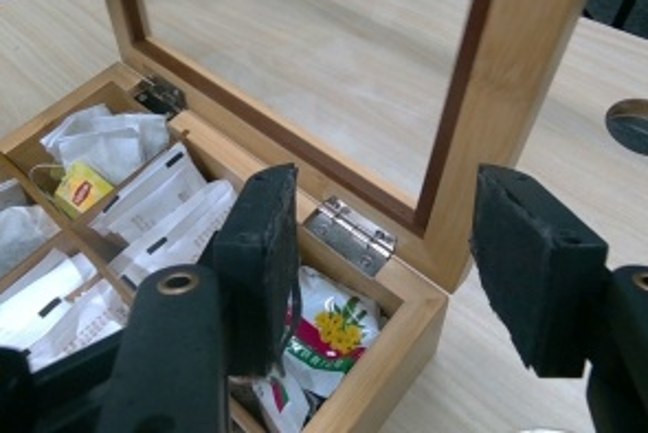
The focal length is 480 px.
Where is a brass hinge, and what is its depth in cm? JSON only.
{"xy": [343, 229], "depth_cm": 20.1}
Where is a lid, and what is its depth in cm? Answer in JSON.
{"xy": [374, 58], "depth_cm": 37.0}
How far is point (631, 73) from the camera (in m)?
0.339
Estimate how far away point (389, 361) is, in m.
0.168
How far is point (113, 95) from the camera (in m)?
0.272
